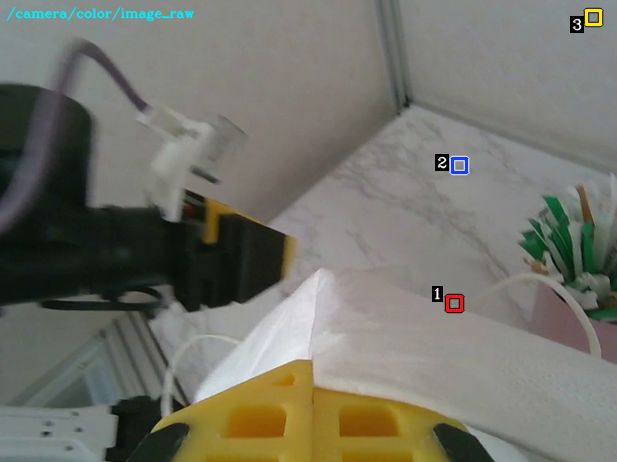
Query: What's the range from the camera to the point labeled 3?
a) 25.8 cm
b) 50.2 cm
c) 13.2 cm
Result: b
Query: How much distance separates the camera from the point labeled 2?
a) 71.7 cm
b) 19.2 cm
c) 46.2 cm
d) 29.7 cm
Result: a
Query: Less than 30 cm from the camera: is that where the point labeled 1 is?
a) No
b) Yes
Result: a
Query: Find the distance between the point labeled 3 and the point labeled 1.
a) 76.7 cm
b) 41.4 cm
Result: b
